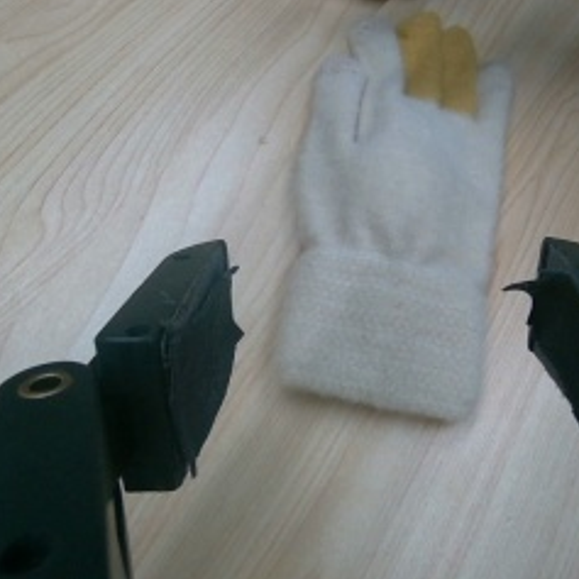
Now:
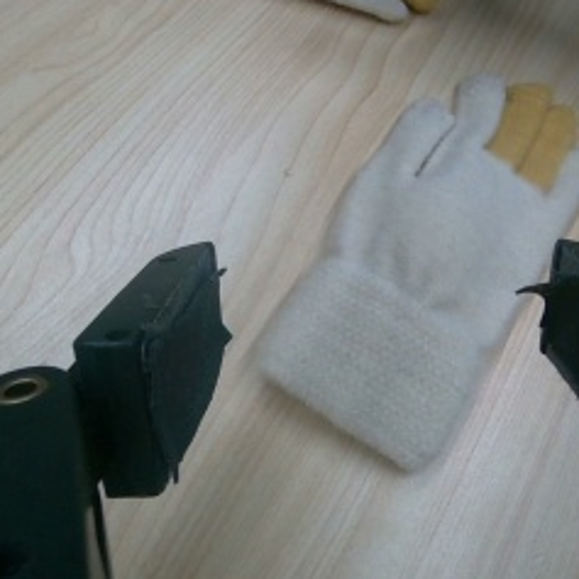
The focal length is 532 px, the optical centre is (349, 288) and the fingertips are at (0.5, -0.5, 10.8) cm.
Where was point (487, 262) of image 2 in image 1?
[454, 201]
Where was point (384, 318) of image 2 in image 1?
[384, 290]
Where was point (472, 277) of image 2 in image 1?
[447, 219]
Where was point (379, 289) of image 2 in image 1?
[369, 263]
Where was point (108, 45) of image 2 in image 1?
[84, 15]
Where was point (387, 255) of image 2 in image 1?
[362, 228]
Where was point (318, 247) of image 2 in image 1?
[290, 228]
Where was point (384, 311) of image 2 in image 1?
[382, 283]
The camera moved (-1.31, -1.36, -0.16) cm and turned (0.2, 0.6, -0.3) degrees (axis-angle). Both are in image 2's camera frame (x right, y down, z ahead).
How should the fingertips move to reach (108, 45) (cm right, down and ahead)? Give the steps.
Match in image 1: (84, 15)
Lens distortion: small
With the camera's turn undone = (84, 15) rotated by (-0.2, -0.6, 0.3) degrees = (79, 15)
Parallax in y = 15 - 45 = -30 px
Pixels from centre = 15 - 288 = -273 px
Depth = (focal length * move down - pixels from centre * move ahead) / parallax = (532 * (-1.36) - (-273) * (-0.16)) / (-30) = (-723.52 - 43.68) / (-30) = -767.2 / (-30) = 25.6 cm
Right of the camera = (x - centre x) * depth / focal length = (108 - 349) * 25.6 / 532 = -11.6 cm
Down from the camera = (y - centre y) * depth / focal length = (45 - 288) * 25.6 / 532 = -11.7 cm
From the fingertips = (right, down, depth) - fingertips = (-11.6, -11.7, 25.6) - (0.5, -0.5, 10.8) = (-12.1, -11.2, 14.8) cm
Would the fingertips close on that exact spot? no
